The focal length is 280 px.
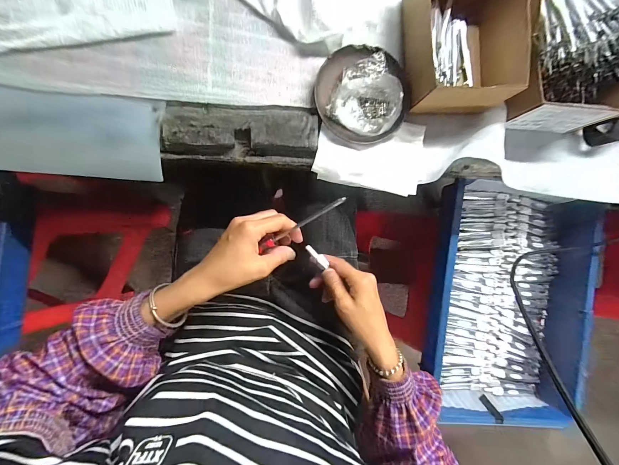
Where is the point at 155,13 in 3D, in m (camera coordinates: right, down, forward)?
(-0.180, -0.254, 0.322)

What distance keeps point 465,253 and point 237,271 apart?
0.436m

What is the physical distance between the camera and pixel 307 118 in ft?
1.098

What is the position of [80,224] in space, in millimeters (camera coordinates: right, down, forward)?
(-510, -18, 616)

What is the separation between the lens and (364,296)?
0.340 m

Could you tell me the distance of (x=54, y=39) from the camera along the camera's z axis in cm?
30.7

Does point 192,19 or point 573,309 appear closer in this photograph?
point 192,19

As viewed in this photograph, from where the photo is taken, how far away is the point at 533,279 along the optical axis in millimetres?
540

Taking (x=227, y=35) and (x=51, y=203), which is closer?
(x=227, y=35)

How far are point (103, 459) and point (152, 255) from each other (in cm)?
83.7

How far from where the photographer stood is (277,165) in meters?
0.350

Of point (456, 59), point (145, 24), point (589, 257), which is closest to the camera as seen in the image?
point (145, 24)

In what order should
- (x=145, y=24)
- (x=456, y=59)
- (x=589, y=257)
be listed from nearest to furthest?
(x=145, y=24), (x=456, y=59), (x=589, y=257)

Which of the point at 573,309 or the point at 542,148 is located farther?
the point at 573,309

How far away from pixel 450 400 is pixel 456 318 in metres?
0.147

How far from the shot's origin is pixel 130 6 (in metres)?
0.318

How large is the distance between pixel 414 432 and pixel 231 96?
0.451 metres

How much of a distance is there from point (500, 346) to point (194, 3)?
2.426ft

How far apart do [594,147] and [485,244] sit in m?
0.204

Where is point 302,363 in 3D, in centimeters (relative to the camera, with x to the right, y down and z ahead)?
(-0.9, 17.3, 36.5)

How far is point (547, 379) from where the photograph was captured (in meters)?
0.550

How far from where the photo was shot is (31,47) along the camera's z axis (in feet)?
0.993

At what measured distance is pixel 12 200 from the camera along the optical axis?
0.392m
